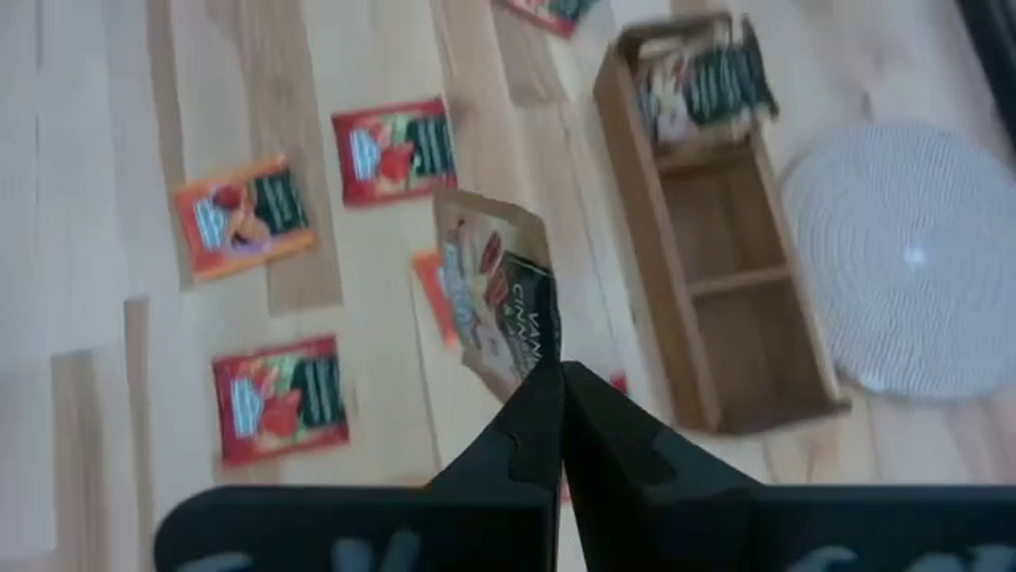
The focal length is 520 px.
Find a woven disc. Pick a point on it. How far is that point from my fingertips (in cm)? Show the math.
Where the fingertips would meet: pixel (558, 378), depth ~ 10.9 cm
Woven disc: pixel (897, 196), depth ~ 35.2 cm
Forward = object depth - fingertip depth = 35.2 - 10.9 = 24.3 cm
Right of the fingertips ~ 25.9 cm
Down from the fingertips ~ -8.3 cm
Straight-line distance = sqrt(forward**2 + right**2 + down**2) = sqrt(24.3**2 + 25.9**2 + (-8.3)**2) = 36.5 cm
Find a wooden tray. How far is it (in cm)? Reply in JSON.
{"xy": [742, 348], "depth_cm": 32.6}
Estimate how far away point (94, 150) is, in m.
0.33
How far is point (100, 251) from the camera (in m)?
0.32
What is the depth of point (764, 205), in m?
0.31
